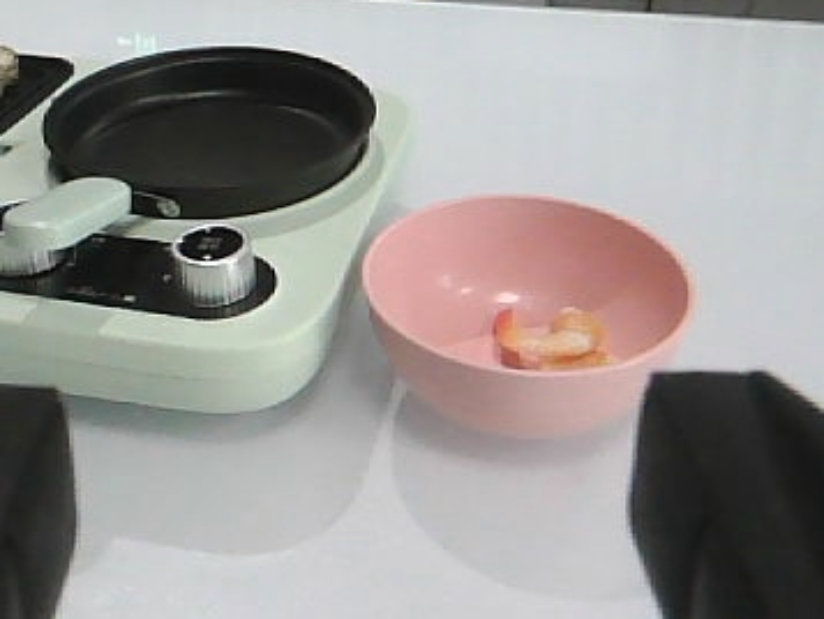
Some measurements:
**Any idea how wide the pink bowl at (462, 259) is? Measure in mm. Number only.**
123

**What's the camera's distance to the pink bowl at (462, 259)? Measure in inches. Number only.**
20.2

